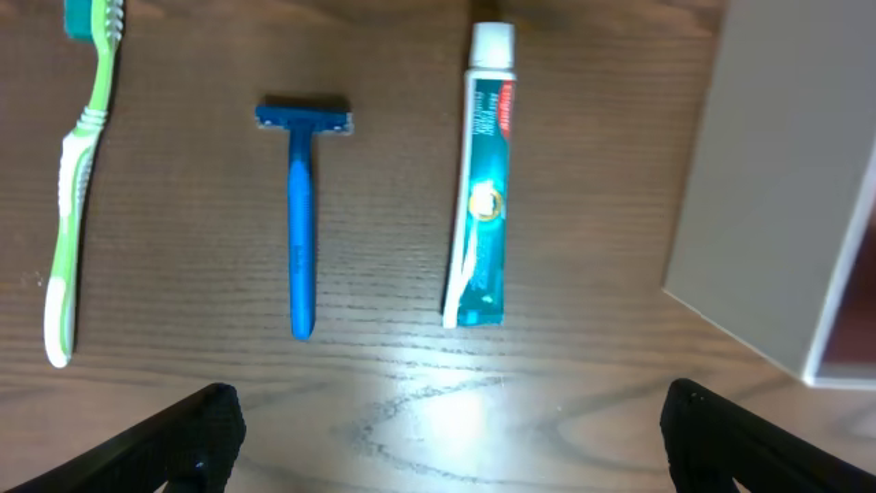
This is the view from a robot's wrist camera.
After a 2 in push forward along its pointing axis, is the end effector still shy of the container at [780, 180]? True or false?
true
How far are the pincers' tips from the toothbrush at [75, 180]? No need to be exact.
8 in
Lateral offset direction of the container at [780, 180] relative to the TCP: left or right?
right
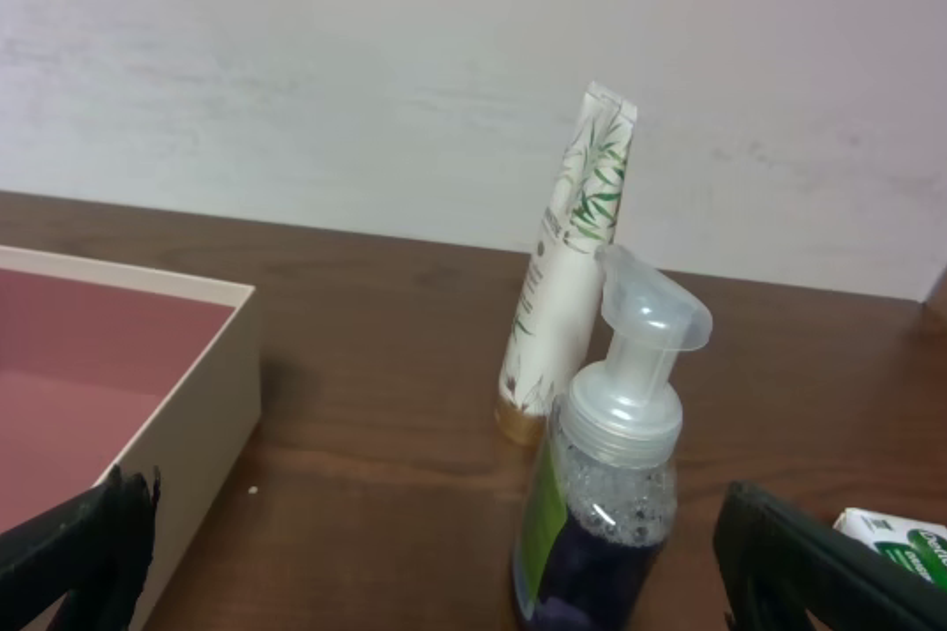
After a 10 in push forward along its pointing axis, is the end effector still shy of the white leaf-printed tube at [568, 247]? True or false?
false
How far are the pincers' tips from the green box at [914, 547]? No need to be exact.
12 in
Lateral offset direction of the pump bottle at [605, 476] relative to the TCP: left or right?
right
